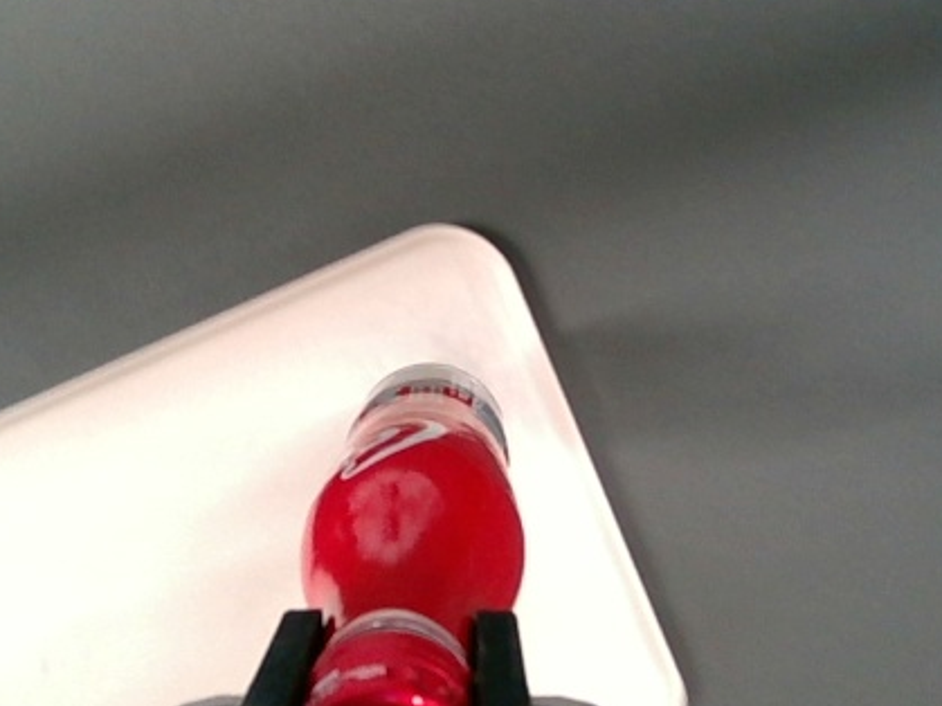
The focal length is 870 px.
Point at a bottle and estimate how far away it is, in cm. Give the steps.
Pixel: (414, 525)
Edges: (312, 605), (508, 609)
Size in the image = sqrt((508 - 312)^2 + (609 - 605)^2) = 196 px
Physical size ≈ 3.8 cm
Depth = focal length * physical size / size in the image = 870 * 3.8 / 196 = 16.9 cm
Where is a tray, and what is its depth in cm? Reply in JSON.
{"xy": [75, 563], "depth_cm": 42.9}
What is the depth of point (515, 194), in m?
0.378
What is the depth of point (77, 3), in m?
0.386
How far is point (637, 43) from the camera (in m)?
0.362
